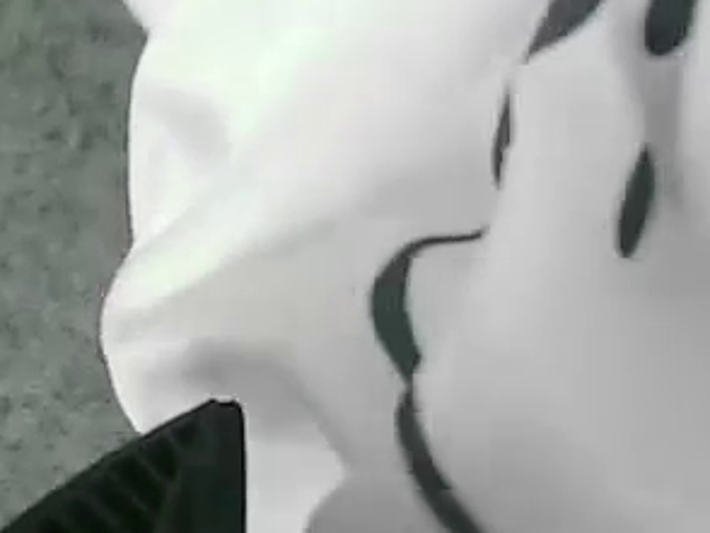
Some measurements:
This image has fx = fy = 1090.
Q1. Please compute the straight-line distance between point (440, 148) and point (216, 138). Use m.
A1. 0.030

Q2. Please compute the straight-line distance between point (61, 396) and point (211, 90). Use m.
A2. 0.057

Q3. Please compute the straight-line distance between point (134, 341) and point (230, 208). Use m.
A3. 0.025

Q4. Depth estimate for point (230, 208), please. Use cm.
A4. 14.8

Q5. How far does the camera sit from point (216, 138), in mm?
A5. 145

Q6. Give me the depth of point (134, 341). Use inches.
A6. 6.2

